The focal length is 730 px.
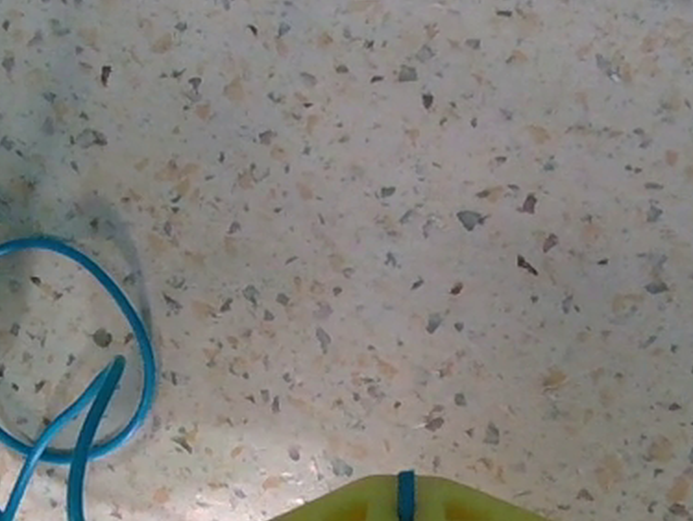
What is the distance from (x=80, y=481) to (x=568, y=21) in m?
0.118

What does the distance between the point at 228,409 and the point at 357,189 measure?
0.045m

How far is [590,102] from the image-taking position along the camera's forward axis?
0.114m

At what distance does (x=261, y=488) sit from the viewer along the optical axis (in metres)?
0.130

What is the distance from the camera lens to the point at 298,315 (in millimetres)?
127

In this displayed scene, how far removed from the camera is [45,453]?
140mm

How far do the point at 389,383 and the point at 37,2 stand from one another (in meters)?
0.095

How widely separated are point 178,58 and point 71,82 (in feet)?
0.071

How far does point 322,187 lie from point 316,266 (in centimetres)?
1.4

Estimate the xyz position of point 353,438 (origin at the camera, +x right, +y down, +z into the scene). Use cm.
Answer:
(0.1, 3.1, 12.6)

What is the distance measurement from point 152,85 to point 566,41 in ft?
0.239

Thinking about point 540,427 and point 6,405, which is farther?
point 6,405

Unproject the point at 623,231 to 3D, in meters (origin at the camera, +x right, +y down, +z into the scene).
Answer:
(0.045, -0.005, 0.113)

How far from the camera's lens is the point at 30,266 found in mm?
139

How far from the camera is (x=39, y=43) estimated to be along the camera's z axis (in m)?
0.137

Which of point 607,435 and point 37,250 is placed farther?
point 37,250

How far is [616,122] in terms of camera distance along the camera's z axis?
113 mm

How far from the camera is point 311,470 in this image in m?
0.128

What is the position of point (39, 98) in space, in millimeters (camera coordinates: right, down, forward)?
(-57, -30, 138)

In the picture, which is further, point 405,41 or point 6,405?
point 6,405

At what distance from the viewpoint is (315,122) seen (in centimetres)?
12.5
